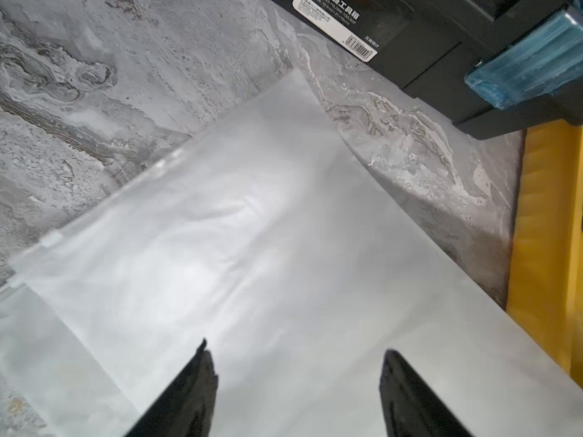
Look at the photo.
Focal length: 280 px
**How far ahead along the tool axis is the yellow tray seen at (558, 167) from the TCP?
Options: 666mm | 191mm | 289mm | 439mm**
191mm

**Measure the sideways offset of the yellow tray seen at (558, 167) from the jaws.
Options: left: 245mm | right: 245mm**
right: 245mm

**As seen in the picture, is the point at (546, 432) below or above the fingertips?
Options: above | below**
below

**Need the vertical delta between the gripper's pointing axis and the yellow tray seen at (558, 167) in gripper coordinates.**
Up: 1mm

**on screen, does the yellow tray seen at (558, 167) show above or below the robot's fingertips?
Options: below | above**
above

